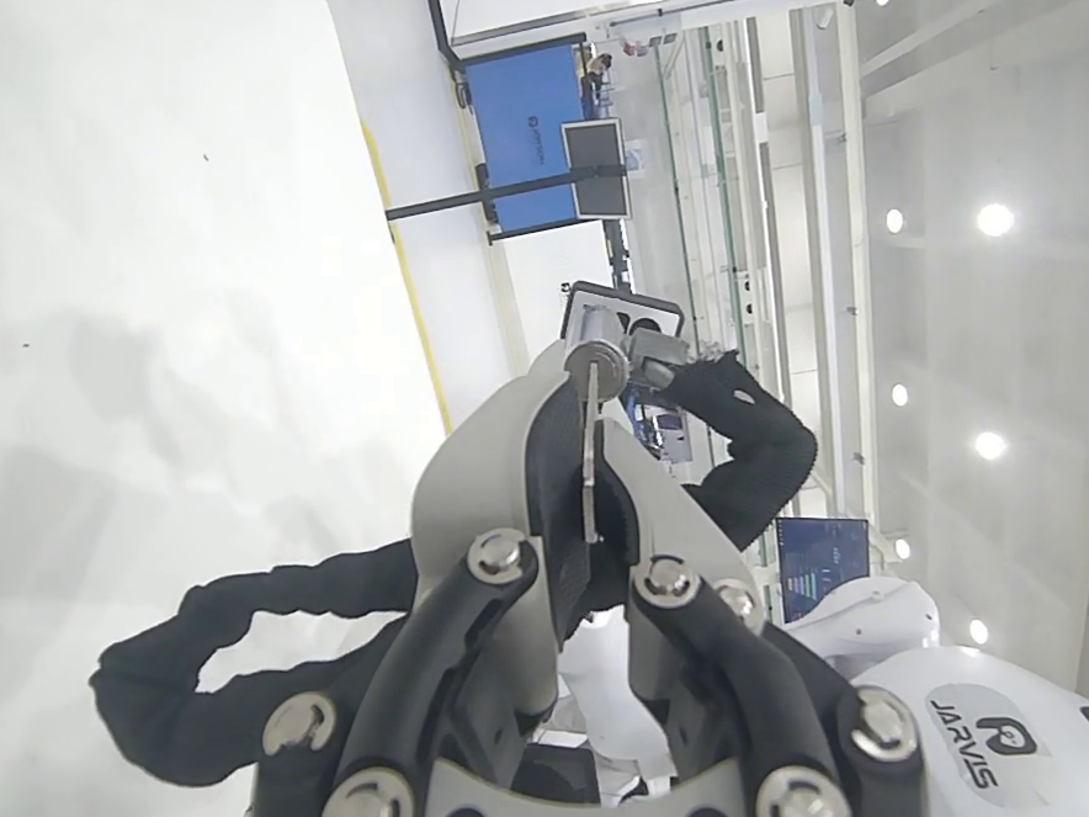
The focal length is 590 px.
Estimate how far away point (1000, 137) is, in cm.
413.8
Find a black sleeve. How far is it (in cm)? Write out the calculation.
Location: (770, 463)
Edges: (674, 379), (786, 503)
Size in the image = √((786 - 674)² + (503 - 379)²) = 167 px
True size ≈ 5.0 cm
Distance from the camera = focal length × true size / size in the image = 590 × 5.0 / 167 = 17.7 cm
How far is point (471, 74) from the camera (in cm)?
448.9
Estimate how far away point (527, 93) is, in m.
4.514
